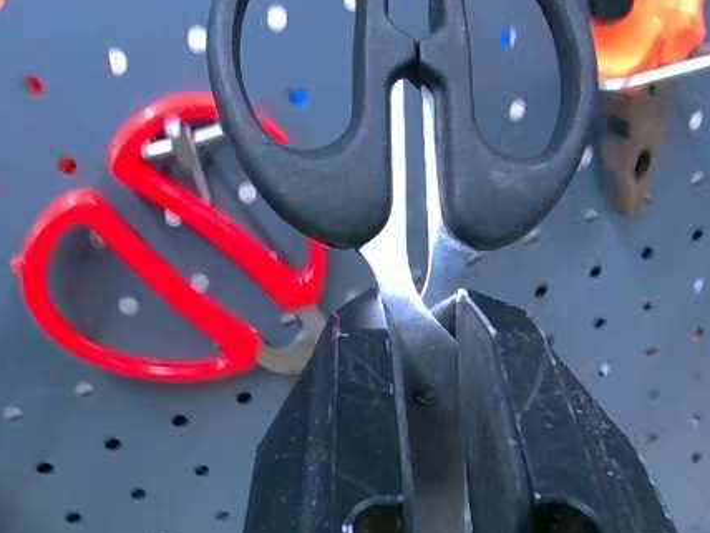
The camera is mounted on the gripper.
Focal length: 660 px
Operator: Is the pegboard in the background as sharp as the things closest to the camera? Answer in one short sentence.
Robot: No, the pegboard looks softer and blurrier than the things closest to the camera.
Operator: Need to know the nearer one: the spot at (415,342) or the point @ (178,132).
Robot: I'd say the spot at (415,342).
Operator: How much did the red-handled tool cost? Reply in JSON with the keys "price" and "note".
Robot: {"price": null, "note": "The photo doesn't show what the red-handled tool cost, so I can't tell."}
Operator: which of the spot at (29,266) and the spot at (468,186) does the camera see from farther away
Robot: That's the spot at (29,266).
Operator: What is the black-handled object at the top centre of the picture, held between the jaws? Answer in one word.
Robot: Scissors
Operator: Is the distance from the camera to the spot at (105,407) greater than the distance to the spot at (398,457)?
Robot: Yes
